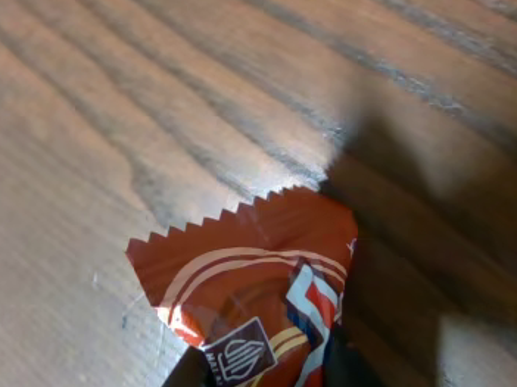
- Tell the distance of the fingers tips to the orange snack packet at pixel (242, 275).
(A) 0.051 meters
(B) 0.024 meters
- B
